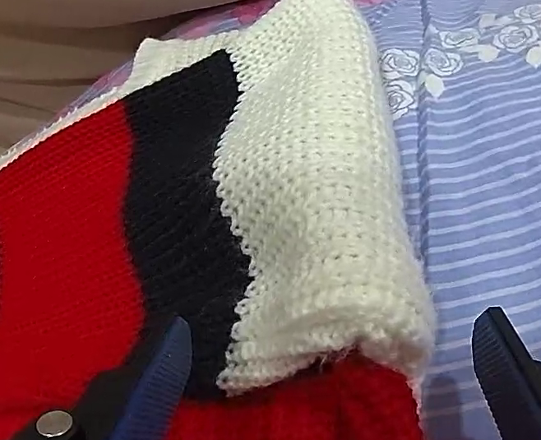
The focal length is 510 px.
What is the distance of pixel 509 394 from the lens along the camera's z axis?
0.092 m

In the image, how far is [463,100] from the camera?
0.871ft

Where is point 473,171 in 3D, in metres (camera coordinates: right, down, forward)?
(0.098, -0.023, 0.232)

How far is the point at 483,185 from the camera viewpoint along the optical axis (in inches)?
8.86

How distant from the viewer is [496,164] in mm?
228

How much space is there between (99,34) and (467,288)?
1.334 feet

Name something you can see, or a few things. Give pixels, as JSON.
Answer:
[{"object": "sweater", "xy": [132, 232]}]

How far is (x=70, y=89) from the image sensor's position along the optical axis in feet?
1.656

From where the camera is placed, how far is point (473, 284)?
194 mm

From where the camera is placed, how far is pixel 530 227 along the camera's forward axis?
19.7cm

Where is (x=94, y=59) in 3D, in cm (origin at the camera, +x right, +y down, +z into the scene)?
(-17.9, -15.7, 47.4)

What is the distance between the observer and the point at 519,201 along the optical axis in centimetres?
20.8

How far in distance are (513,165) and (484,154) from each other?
0.060 ft
